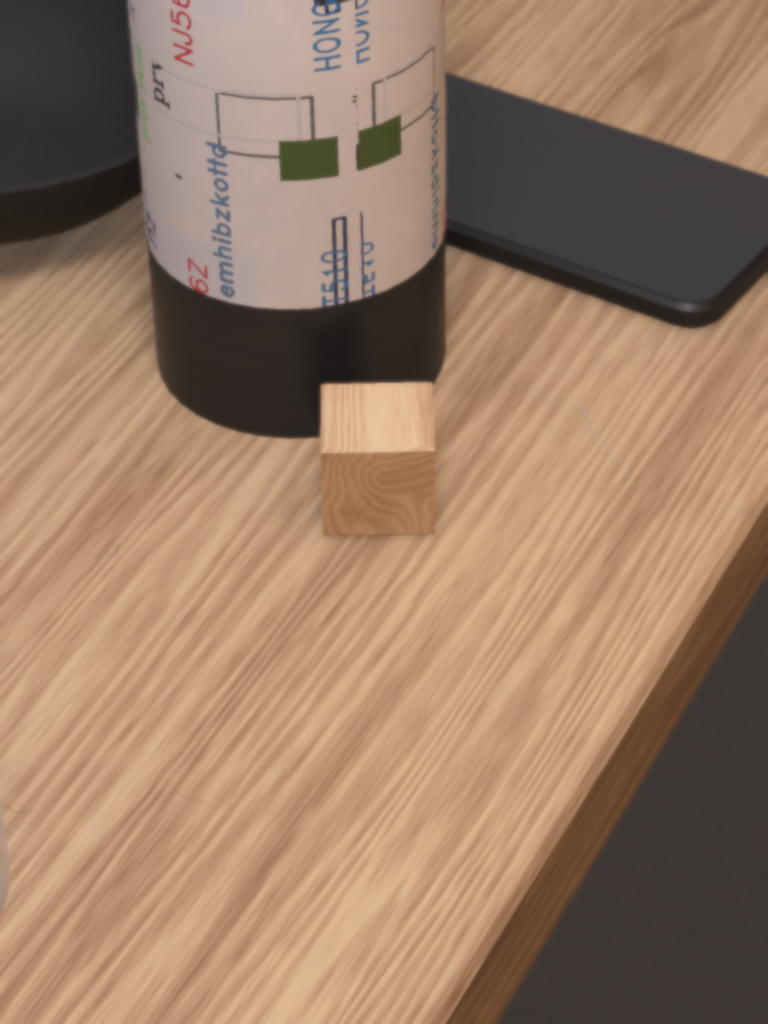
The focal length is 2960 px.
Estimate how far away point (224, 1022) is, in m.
0.60
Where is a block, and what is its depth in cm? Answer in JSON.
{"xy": [377, 459], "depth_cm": 70.2}
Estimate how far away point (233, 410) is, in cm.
74.8
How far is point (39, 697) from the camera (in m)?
0.68
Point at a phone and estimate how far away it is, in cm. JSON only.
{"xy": [600, 207], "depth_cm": 81.4}
